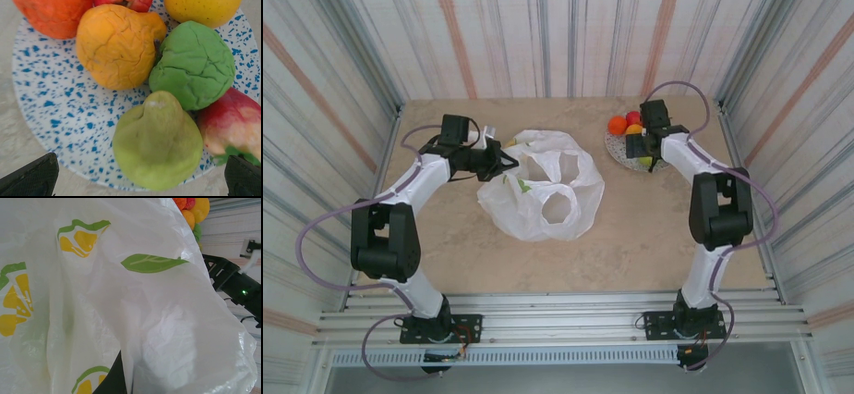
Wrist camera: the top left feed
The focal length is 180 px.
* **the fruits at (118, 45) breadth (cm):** 6.2
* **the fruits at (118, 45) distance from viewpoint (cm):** 12.5
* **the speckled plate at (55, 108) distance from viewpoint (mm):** 172
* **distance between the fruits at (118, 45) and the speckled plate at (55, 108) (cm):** 9.4
